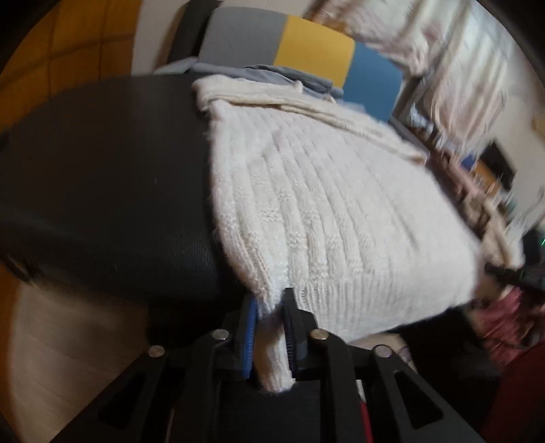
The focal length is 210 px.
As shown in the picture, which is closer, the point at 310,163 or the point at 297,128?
the point at 310,163

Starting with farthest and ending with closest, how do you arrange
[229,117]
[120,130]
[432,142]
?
[432,142]
[229,117]
[120,130]

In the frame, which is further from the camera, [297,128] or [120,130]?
[297,128]

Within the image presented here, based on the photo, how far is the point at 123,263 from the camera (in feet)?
0.364

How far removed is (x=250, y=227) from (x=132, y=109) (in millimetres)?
279

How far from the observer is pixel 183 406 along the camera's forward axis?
40mm

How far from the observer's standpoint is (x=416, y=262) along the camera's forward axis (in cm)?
16.3

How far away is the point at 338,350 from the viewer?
6.6cm

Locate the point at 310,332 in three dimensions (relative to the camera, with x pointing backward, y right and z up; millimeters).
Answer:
(-80, 18, -40)

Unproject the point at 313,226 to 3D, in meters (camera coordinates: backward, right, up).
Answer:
(-0.151, 0.033, 0.007)

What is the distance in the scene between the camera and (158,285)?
116 mm

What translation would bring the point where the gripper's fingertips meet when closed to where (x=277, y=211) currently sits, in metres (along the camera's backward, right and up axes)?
(-0.020, 0.007, 0.053)

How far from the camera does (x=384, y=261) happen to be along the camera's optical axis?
15.1 cm

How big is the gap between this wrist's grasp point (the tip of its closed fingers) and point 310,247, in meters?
0.041

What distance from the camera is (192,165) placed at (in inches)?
6.82

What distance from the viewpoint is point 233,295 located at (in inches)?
4.83

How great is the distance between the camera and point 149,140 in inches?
7.15

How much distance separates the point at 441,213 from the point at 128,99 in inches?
22.30

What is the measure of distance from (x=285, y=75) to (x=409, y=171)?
793 mm

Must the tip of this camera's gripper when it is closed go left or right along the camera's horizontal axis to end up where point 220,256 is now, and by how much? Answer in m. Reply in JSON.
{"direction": "left", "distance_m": 0.029}

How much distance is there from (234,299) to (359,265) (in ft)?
0.300

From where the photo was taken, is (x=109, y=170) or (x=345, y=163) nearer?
(x=109, y=170)

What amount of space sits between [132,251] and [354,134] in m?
0.401

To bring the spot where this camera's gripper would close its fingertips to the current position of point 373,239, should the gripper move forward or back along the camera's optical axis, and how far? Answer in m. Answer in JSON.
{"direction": "forward", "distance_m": 0.032}

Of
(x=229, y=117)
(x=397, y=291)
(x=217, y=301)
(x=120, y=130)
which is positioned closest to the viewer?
(x=217, y=301)

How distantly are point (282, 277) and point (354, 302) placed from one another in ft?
0.208

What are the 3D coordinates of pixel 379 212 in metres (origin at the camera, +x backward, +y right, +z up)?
(-0.194, 0.114, 0.025)
